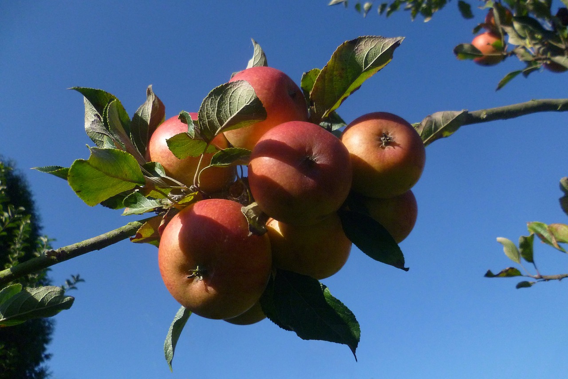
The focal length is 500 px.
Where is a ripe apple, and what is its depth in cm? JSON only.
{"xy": [213, 259], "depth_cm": 30.4}
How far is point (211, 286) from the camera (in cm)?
30.6
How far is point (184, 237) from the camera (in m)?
0.308
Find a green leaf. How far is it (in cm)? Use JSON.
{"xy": [309, 310], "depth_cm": 32.6}
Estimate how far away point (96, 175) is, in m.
0.300
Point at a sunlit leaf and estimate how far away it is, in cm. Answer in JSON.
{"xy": [350, 71], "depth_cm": 33.8}
